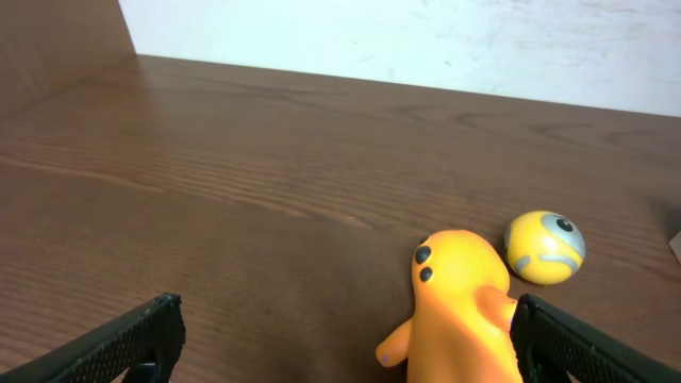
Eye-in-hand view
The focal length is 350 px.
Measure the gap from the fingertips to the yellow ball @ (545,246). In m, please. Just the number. 0.218
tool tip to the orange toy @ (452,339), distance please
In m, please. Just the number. 0.121
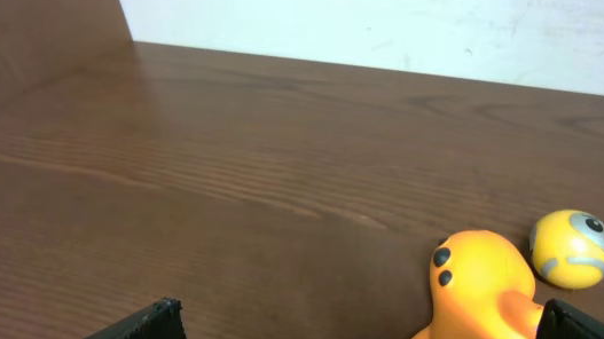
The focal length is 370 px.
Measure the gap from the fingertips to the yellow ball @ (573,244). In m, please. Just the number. 0.218
